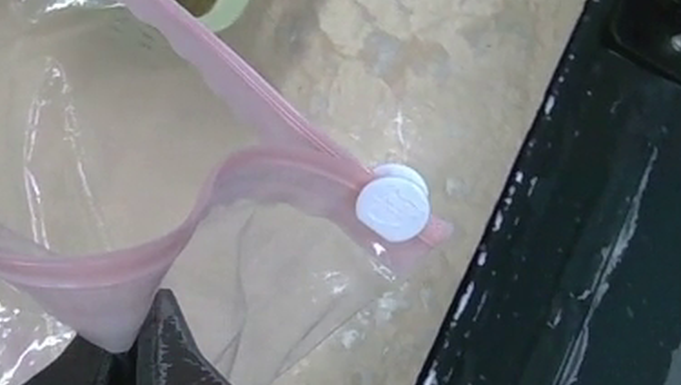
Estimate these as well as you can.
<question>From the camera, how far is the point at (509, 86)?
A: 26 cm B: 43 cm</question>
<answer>B</answer>
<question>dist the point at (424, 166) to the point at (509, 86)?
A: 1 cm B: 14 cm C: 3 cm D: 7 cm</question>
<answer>D</answer>
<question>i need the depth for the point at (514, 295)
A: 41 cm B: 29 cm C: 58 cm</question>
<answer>A</answer>
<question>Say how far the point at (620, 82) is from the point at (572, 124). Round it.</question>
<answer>4 cm</answer>
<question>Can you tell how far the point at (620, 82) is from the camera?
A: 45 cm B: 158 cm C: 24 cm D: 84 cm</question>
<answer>A</answer>
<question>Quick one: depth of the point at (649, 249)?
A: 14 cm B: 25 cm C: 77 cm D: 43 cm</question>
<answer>D</answer>
